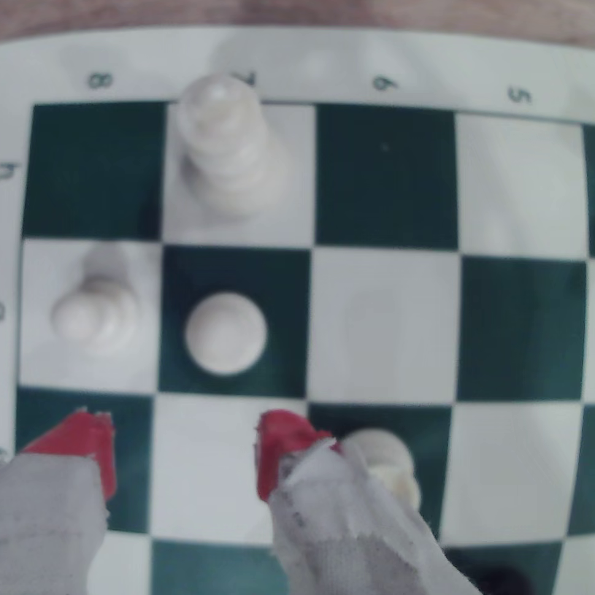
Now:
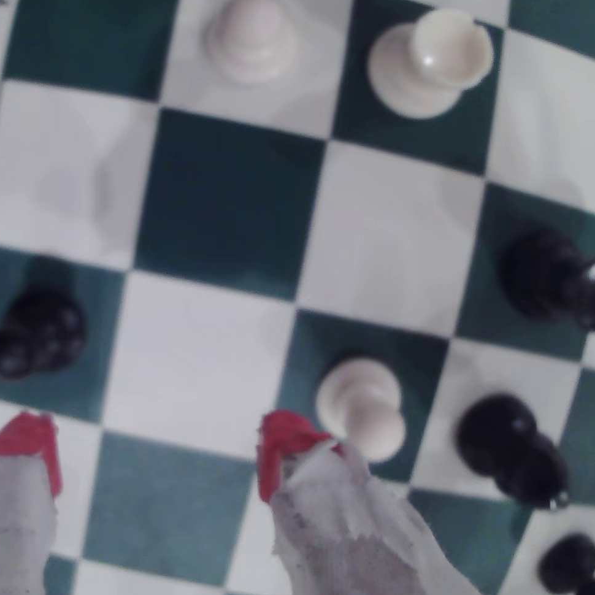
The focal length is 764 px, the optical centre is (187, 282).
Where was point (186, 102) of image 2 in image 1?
[171, 533]
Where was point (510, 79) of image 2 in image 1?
[458, 455]
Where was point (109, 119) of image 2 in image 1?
[110, 551]
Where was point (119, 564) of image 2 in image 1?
out of view
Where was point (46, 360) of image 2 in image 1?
out of view
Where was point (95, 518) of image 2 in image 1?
out of view
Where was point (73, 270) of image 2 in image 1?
out of view
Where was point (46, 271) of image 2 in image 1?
out of view
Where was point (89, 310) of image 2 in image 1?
out of view
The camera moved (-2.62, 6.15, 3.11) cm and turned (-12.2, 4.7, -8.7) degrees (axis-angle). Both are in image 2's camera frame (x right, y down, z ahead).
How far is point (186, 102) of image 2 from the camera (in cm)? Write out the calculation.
Match in image 1: (171, 533)
Lens distortion: too large to triangulate
Depth ≈ 16.3 cm
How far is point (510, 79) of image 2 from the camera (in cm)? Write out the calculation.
Match in image 1: (458, 455)
Lens distortion: too large to triangulate
Depth ≈ 15.7 cm
